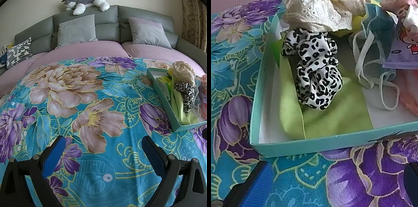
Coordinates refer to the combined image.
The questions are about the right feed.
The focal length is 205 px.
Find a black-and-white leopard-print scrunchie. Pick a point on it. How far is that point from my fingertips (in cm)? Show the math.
Where the fingertips would meet: pixel (337, 164), depth ≈ 12.9 cm
Black-and-white leopard-print scrunchie: pixel (314, 70), depth ≈ 17.6 cm
Forward = object depth − fingertip depth = 17.6 − 12.9 = 4.7 cm
Right of the fingertips ≈ -2.0 cm
Down from the fingertips ≈ -7.0 cm
Straight-line distance = √(forward² + right² + down²) = √(4.7² + (-2.0)² + (-7.0)²) = 8.7 cm
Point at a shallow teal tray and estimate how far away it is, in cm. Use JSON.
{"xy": [385, 135], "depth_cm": 16.8}
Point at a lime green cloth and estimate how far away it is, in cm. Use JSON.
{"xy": [333, 115], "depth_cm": 20.2}
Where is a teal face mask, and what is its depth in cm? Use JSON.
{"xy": [374, 26], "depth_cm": 18.8}
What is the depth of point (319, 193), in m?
0.159
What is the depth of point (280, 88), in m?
0.193
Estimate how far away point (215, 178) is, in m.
0.177
